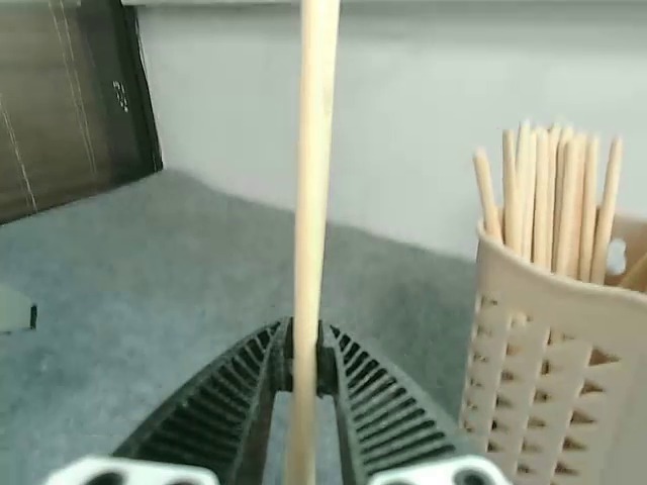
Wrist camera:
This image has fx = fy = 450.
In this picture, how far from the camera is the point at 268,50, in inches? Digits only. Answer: 21.1
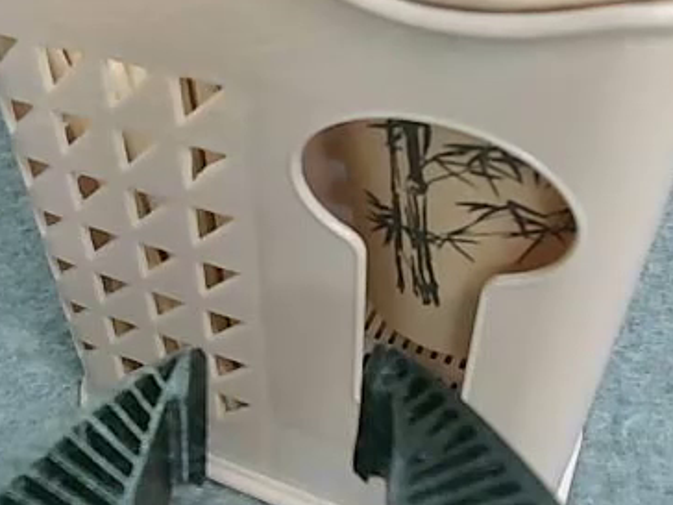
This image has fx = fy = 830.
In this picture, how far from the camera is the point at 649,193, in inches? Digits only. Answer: 5.4
